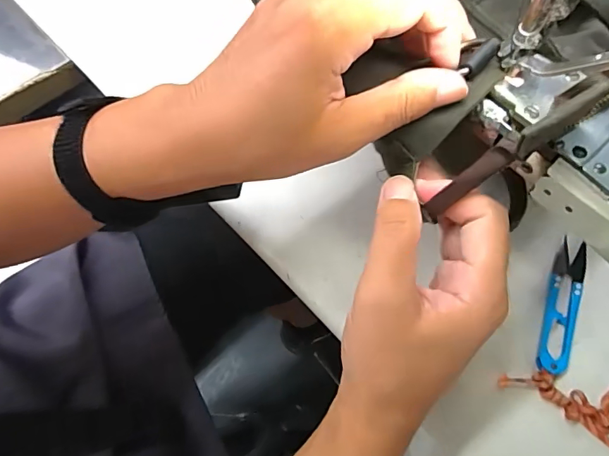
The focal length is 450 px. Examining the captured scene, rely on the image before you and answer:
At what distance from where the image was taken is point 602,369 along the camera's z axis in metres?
0.288

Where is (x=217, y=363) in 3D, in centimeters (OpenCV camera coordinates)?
(-21.4, 33.6, 112.7)

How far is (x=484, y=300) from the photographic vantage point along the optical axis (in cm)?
20.8

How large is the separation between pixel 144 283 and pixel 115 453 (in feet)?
0.503

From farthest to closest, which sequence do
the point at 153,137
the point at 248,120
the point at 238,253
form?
the point at 238,253 → the point at 153,137 → the point at 248,120

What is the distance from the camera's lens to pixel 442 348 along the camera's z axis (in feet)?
0.682

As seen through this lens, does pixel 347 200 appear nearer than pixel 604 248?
No

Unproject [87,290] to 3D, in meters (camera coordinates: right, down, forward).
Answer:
(-0.212, 0.061, 0.449)

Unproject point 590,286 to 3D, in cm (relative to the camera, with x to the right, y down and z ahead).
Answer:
(20.1, 4.1, 31.1)

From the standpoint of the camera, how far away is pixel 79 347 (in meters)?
0.420

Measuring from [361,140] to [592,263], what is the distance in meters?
0.215

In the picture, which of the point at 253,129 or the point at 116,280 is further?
the point at 116,280

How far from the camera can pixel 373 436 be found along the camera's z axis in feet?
0.711

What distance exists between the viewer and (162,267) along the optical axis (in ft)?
1.653

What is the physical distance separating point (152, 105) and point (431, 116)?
13.8 cm

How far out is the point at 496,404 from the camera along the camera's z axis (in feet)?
0.944

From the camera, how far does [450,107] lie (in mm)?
221

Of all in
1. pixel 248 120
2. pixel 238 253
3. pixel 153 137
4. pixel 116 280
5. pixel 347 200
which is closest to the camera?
pixel 248 120

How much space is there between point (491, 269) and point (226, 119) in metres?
0.140

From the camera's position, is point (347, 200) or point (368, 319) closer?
point (368, 319)

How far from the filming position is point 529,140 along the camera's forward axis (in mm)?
178

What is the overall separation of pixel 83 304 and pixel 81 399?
89mm

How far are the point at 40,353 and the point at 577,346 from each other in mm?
438
